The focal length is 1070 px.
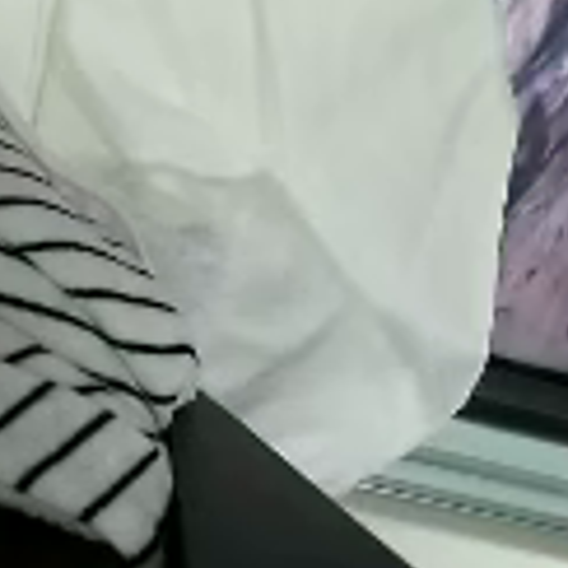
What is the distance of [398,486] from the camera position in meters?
0.40

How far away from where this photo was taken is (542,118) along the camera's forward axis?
335mm

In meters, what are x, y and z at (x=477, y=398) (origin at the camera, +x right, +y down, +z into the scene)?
(0.067, 0.040, 0.387)

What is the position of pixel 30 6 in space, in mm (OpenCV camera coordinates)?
(-69, -76, 286)

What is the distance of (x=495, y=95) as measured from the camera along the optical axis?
0.31 metres

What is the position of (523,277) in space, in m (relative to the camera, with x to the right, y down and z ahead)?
(0.078, -0.002, 0.364)

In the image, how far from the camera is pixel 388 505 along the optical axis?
0.41 meters

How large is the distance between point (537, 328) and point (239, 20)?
156 mm

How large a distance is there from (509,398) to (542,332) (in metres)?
0.03

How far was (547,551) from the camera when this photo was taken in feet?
1.40

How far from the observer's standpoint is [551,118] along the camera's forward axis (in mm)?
336

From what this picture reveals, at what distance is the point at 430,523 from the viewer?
1.352ft

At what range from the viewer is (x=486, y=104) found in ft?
1.03

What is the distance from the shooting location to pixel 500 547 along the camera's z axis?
0.42 meters

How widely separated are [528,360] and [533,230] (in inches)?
2.00
